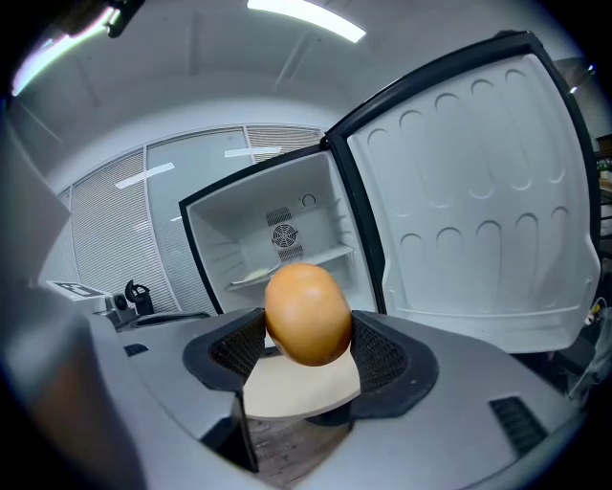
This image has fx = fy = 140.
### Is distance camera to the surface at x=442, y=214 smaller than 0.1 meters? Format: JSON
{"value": false}

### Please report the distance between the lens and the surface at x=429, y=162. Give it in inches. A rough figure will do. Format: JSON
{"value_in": 6}

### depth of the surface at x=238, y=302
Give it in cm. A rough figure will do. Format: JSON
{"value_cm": 38}

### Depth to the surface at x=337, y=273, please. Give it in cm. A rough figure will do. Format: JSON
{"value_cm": 51}

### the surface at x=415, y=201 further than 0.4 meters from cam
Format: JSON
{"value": false}

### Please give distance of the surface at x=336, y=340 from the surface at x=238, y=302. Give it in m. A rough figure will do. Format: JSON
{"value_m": 0.39}

